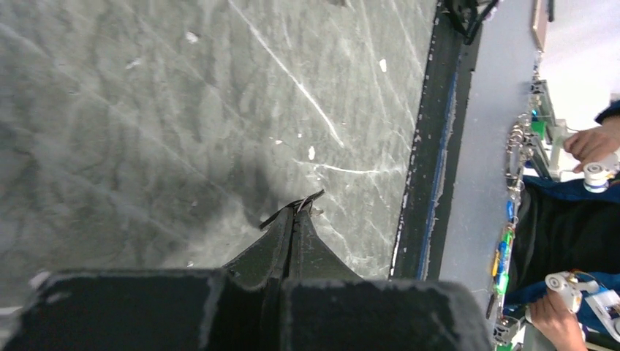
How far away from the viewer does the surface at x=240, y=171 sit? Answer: about 16.4 cm
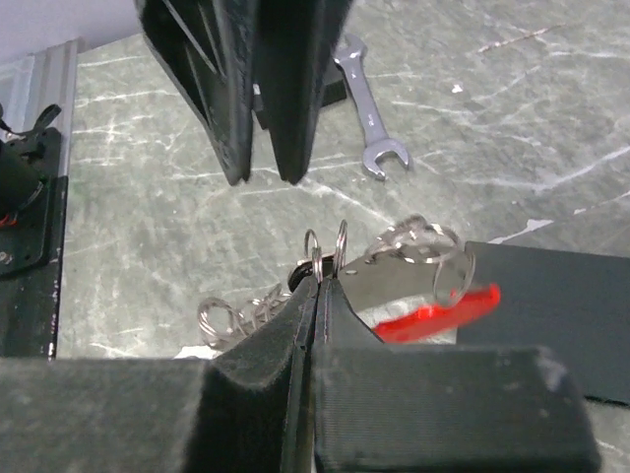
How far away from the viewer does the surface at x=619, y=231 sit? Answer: about 32.4 cm
